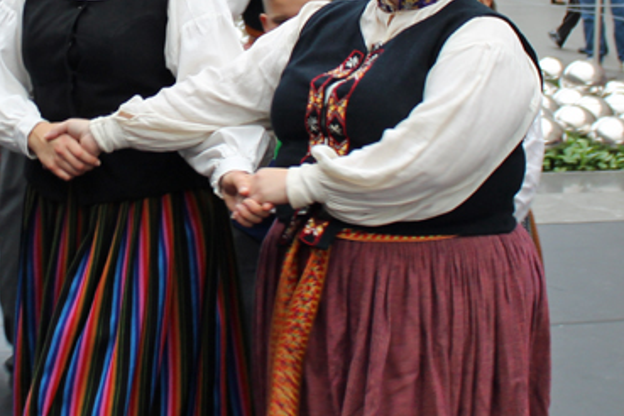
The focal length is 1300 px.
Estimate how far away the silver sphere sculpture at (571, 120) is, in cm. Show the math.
Endpoints: (553, 118), (595, 118)
True span ≈ 27.4 cm
Span in pixels = 595 − 553 = 42 px
Distance = focal length × true span / span in pixels = 1300 × 27.4 / 42 = 848.1 cm
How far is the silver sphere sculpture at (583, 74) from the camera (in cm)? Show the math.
Endpoints: (561, 74), (604, 74)
True span ≈ 30.5 cm
Span in pixels = 604 − 561 = 43 px
Distance = focal length × true span / span in pixels = 1300 × 30.5 / 43 = 922.1 cm
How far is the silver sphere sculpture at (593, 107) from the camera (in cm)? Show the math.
Endpoints: (583, 95), (609, 115)
True span ≈ 21.7 cm
Span in pixels = √((609 − 583)² + (115 − 95)²) = 33 px
Distance = focal length × true span / span in pixels = 1300 × 21.7 / 33 = 854.8 cm
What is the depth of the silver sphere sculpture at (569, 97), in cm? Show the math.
Endpoints: (552, 99), (582, 93)
True span ≈ 20.7 cm
Span in pixels = √((582 − 552)² + (99 − 93)²) = 31 px
Distance = focal length × true span / span in pixels = 1300 × 20.7 / 31 = 868.1 cm
